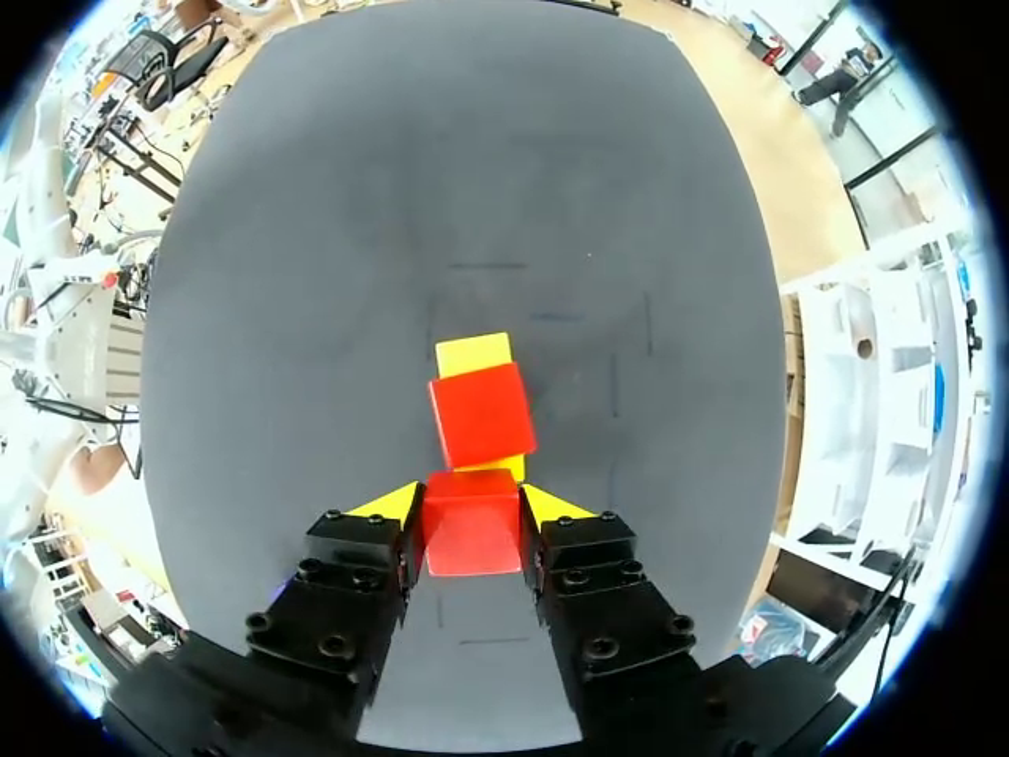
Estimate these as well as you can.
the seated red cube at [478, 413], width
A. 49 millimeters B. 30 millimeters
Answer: B
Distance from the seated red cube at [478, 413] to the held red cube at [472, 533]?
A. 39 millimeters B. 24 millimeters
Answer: A
